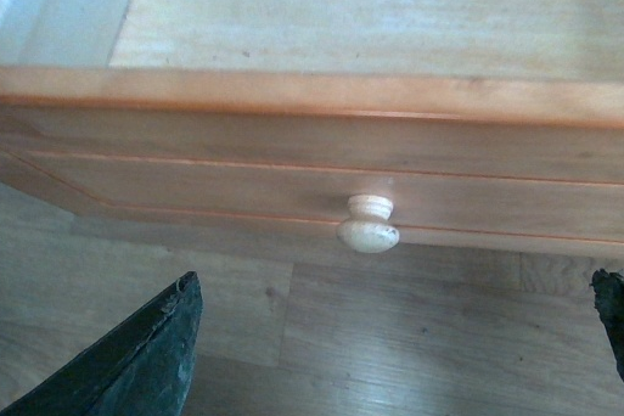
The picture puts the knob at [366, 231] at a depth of 18.4 centimetres.
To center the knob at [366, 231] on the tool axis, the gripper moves 0.3 centimetres to the left and 4.0 centimetres down.
